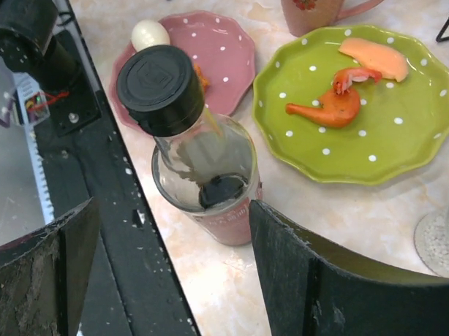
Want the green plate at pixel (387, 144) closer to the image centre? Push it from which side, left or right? right
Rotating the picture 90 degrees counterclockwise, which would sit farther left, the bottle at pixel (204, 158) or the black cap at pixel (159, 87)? the black cap
